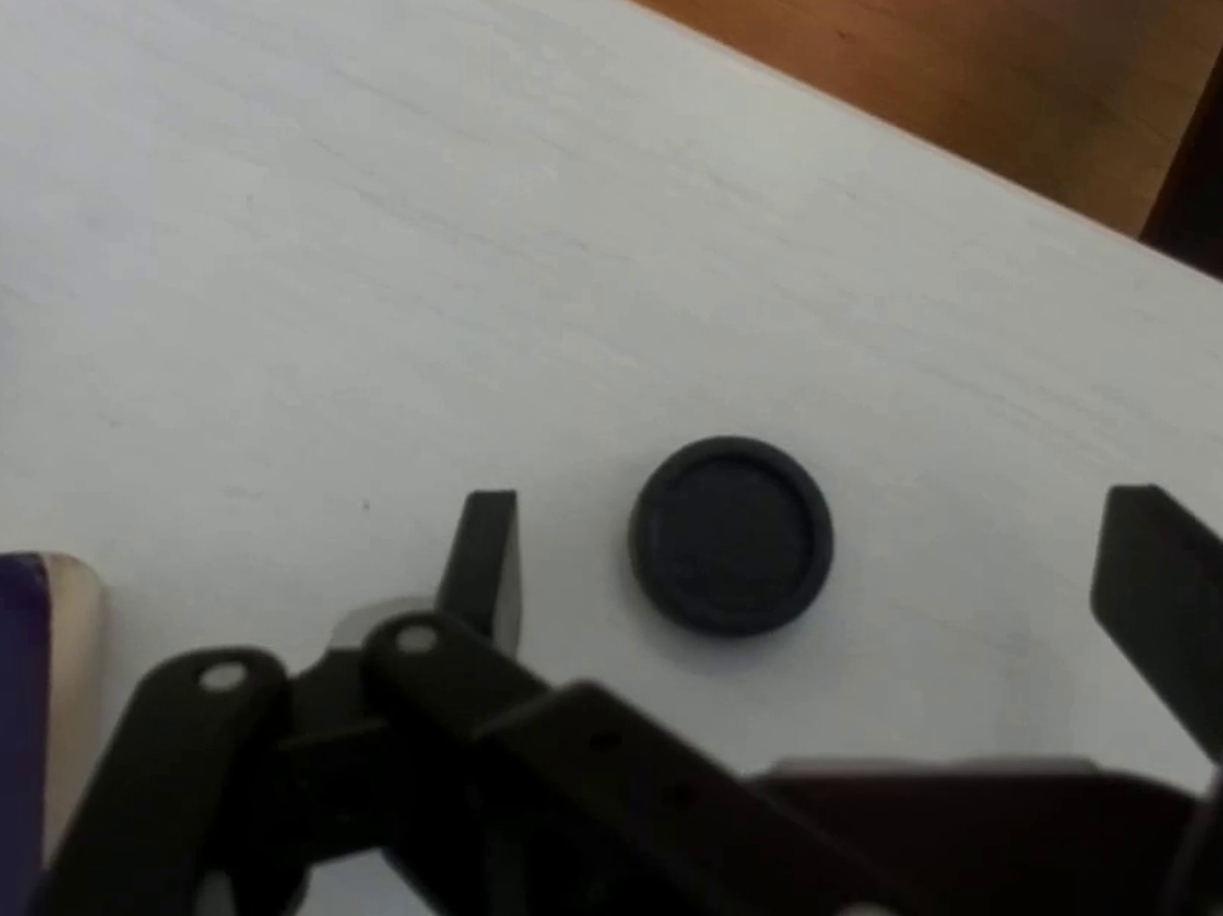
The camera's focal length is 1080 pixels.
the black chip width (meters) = 0.03
